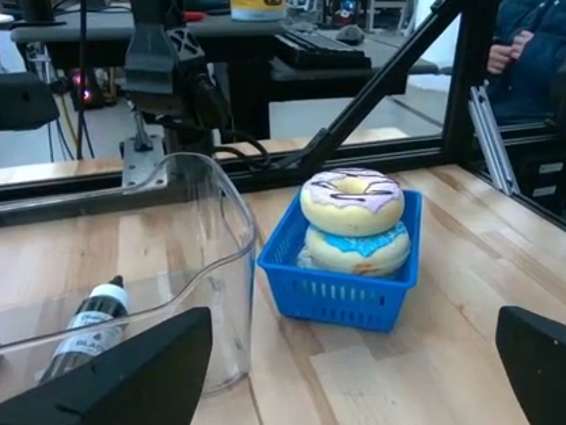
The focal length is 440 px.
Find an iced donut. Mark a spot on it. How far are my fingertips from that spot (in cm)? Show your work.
Where the fingertips would meet: at (358, 322), depth ≈ 11.0 cm
Iced donut: at (350, 196), depth ≈ 33.0 cm
Forward = object depth - fingertip depth = 33.0 - 11.0 = 22.0 cm
Right of the fingertips ≈ 1.5 cm
Down from the fingertips ≈ -5.6 cm
Total distance = √(forward² + right² + down²) = √(22.0² + 1.5² + (-5.6)²) = 22.8 cm
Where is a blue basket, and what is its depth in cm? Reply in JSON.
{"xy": [348, 300], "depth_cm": 31.8}
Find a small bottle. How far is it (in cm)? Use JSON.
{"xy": [103, 307], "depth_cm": 30.1}
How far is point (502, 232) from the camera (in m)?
0.466
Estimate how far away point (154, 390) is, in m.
0.076
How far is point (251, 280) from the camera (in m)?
0.260
